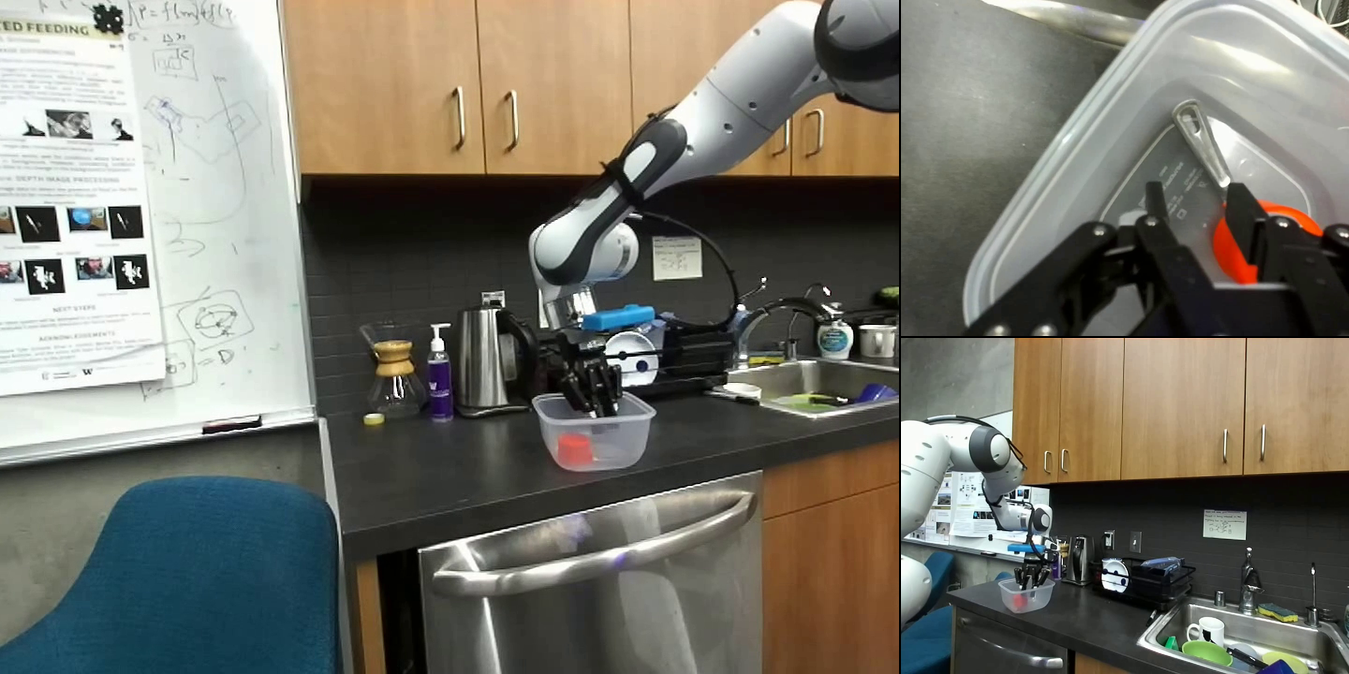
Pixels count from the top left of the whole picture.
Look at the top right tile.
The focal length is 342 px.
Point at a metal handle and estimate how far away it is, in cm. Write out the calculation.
Pixel: (1202, 142)
Edges: (1193, 153), (1215, 139)
Span in pixels = √((1215 - 1193)² + (153 - 139)²) = 26 px
Actual span ≈ 1.5 cm
Distance from the camera = focal length × actual span / span in pixels = 342 × 1.5 / 26 = 19.7 cm
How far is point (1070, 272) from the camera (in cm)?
9.5
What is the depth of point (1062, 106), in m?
0.213
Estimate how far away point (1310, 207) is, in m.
0.215
